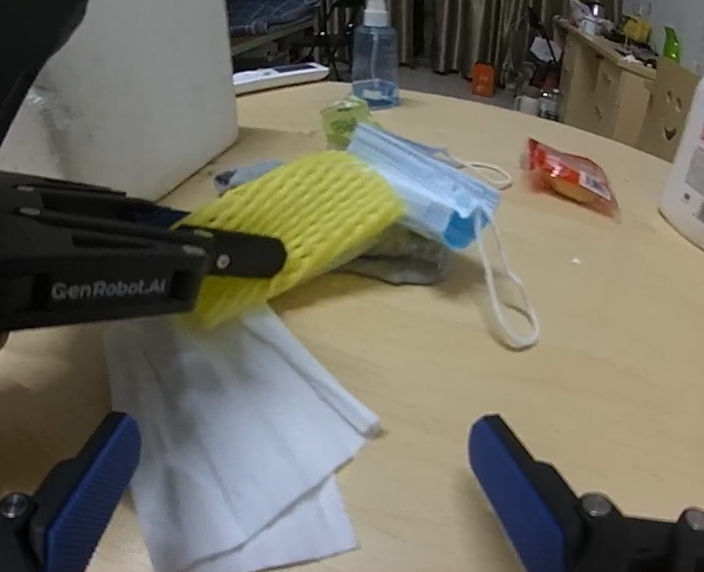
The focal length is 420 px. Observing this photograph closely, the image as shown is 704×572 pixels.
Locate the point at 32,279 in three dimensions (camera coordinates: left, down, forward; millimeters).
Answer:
(72, -2, 75)

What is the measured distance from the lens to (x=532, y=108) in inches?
90.20

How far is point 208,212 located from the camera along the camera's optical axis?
0.562ft

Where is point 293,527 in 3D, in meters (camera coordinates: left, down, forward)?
(0.018, 0.080, 0.122)

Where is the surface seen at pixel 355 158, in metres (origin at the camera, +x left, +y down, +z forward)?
(-0.002, -0.062, 0.198)

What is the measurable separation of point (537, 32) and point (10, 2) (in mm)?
3046

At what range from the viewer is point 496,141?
0.353 meters

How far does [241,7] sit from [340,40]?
2.920 feet

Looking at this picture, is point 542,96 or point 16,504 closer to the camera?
point 16,504

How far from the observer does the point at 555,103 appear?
2252 millimetres

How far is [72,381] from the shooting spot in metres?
0.157

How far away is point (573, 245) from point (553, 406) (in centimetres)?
12.6

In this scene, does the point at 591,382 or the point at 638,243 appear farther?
the point at 638,243

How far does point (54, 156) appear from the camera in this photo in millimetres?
179

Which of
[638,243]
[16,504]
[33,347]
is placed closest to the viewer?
[16,504]

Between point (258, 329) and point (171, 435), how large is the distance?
6.2cm

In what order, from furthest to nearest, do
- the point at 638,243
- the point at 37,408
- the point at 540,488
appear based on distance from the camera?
1. the point at 638,243
2. the point at 37,408
3. the point at 540,488

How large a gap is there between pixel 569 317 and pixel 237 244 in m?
0.166

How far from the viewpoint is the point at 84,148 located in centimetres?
19.4

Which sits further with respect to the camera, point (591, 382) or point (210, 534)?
point (591, 382)

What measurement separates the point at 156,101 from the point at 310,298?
6.69 inches

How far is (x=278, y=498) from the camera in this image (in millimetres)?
126

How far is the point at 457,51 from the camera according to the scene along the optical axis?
119.33 inches
